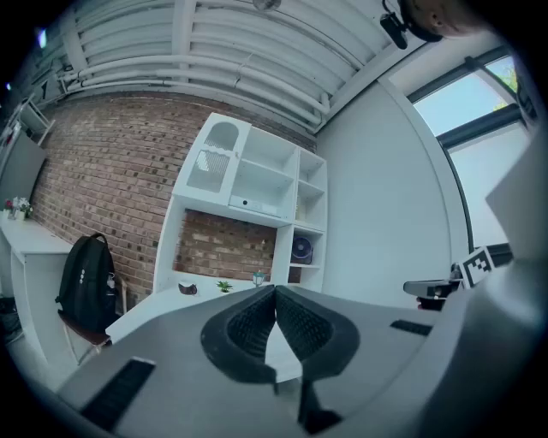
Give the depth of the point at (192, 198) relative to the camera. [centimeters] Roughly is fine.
62
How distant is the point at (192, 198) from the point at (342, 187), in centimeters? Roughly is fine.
121
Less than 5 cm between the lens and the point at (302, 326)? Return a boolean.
false
